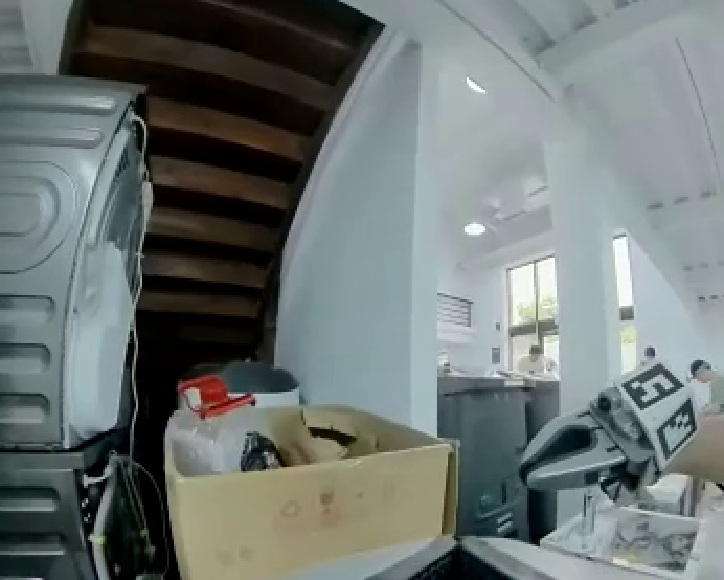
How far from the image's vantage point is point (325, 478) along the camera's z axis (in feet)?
1.53

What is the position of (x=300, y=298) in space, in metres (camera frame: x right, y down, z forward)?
(-0.383, 0.047, 2.054)

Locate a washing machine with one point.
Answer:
(13,354)

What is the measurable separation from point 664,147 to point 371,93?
1988 mm

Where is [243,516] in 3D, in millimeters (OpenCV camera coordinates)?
(-197, 317, 400)

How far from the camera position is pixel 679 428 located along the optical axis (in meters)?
0.18

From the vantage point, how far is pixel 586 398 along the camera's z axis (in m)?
1.07

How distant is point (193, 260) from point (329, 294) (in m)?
1.01

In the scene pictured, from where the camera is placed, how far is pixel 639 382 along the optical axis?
0.23 metres

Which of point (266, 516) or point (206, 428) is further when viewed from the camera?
point (206, 428)

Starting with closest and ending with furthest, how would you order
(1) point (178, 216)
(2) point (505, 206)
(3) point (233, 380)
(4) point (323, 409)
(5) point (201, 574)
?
(5) point (201, 574)
(4) point (323, 409)
(3) point (233, 380)
(1) point (178, 216)
(2) point (505, 206)

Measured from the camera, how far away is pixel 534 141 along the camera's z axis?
3727mm

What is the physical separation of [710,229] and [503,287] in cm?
381.2

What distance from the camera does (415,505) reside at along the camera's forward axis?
20.98 inches

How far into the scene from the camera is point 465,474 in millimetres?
962

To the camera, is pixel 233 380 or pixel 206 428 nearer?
pixel 206 428

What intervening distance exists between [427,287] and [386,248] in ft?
0.79

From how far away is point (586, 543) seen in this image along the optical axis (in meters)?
0.64
